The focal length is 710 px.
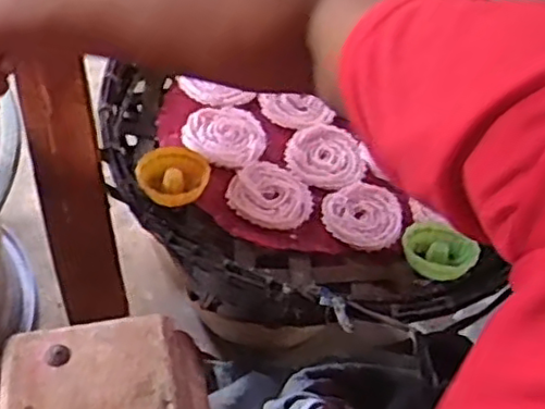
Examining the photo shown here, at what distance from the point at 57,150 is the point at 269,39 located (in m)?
0.261

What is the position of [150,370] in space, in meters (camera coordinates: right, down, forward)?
(-0.087, 0.119, 0.510)

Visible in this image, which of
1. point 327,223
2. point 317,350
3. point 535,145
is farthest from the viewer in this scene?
point 317,350

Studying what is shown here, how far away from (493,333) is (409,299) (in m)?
0.287

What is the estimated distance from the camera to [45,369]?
0.504m

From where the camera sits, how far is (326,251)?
2.017ft

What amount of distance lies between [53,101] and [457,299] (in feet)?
1.183

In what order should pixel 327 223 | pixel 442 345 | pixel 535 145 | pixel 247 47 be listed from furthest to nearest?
pixel 442 345
pixel 327 223
pixel 247 47
pixel 535 145

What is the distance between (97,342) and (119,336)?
0.016m

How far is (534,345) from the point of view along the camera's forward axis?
0.280 meters

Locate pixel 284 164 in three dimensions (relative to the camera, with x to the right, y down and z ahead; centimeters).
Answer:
(1.1, -3.7, 67.0)

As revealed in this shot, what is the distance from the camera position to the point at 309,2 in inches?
16.35

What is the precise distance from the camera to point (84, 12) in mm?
434

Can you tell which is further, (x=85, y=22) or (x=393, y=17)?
(x=85, y=22)

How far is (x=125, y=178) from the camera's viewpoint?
60.8 centimetres

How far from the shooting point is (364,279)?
23.44 inches

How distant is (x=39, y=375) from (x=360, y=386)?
10.05 inches

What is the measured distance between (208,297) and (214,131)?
7.00 inches

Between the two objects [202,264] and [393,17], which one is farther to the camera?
[202,264]

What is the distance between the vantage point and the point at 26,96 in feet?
1.840

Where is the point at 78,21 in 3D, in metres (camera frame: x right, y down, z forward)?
(-0.119, -0.113, 0.436)

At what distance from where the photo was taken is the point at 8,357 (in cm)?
51.0

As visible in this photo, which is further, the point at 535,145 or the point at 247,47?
the point at 247,47
